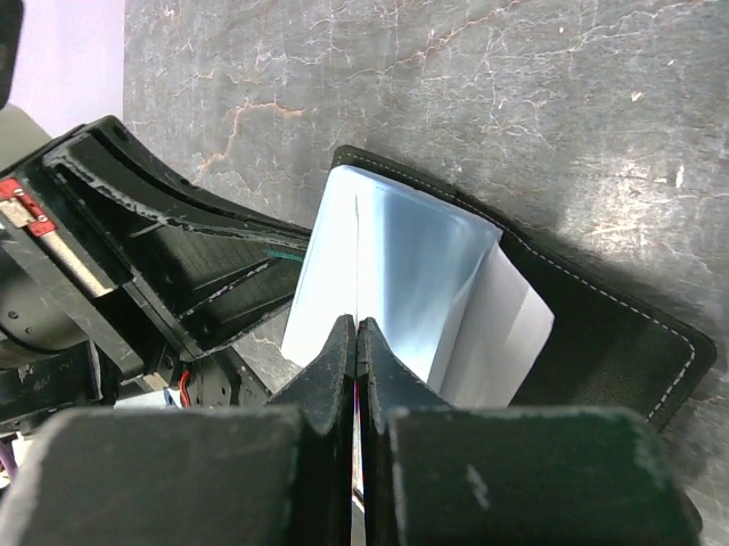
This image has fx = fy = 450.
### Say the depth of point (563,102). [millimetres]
About 145 millimetres from the camera.

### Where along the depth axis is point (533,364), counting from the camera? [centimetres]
Its depth is about 15.9 centimetres.

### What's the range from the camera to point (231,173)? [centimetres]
Its depth is about 32.0 centimetres.

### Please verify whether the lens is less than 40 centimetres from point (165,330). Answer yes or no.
Yes.

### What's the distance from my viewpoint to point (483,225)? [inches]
About 6.2 inches from the camera.

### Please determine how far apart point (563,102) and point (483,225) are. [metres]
I get 0.047 metres.

